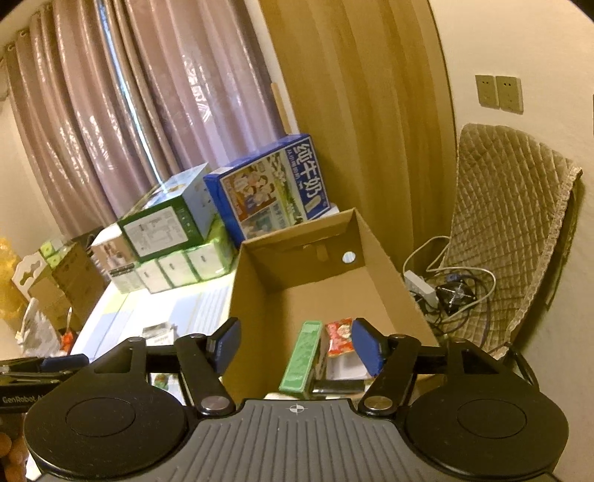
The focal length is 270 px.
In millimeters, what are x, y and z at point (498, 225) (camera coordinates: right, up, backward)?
(529, 82, -586)

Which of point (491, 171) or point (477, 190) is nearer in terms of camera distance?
point (491, 171)

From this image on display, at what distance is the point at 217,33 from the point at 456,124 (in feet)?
4.255

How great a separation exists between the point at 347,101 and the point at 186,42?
1135 millimetres

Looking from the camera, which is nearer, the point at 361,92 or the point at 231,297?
the point at 231,297

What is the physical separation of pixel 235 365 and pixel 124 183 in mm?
1683

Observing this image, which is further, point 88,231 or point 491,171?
point 88,231

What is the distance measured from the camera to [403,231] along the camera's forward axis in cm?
92.7

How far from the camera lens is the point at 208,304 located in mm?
596

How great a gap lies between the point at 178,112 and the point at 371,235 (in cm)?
145.0

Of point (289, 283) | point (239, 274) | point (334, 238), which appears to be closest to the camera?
point (239, 274)

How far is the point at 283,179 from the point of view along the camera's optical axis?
26.31 inches

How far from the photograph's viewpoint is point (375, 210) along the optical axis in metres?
0.871

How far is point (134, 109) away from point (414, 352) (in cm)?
176.4

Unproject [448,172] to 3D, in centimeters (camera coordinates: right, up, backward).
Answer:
(52.0, 29.0, -82.0)

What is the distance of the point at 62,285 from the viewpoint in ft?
3.403

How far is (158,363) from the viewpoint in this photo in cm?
7.8

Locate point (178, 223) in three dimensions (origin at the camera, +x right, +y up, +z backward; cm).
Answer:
(-26.7, 7.7, -59.3)

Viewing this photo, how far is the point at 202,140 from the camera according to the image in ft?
4.718

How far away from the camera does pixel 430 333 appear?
23.6cm

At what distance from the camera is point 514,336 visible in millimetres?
556

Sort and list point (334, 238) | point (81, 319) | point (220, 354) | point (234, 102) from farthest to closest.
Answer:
point (234, 102) > point (81, 319) > point (334, 238) > point (220, 354)

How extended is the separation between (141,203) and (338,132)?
569 mm
